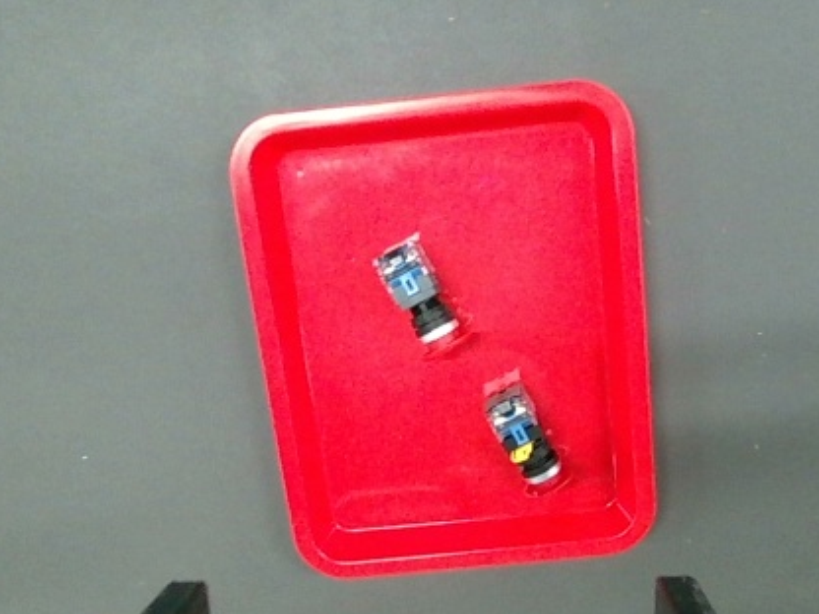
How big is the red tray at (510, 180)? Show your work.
Actual size ≈ 33.3 cm
Edges: (426, 99), (473, 565)
Size in pixels = sqrt((473 - 426)^2 + (565 - 99)^2) = 468 px
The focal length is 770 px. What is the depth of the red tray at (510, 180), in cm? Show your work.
Distance from the camera = focal length * actual size / size in pixels = 770 * 33.3 / 468 = 54.8 cm
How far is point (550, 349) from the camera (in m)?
0.55
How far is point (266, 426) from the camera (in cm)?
56.6
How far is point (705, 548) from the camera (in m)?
0.59
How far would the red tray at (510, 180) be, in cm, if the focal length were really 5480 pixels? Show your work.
Distance from the camera = focal length * actual size / size in pixels = 5480 * 33.3 / 468 = 389.9 cm
